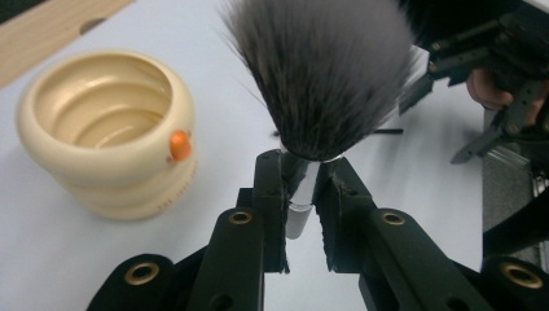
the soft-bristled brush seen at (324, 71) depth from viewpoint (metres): 0.062
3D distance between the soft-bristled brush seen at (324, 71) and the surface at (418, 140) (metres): 0.336
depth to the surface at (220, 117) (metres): 0.303
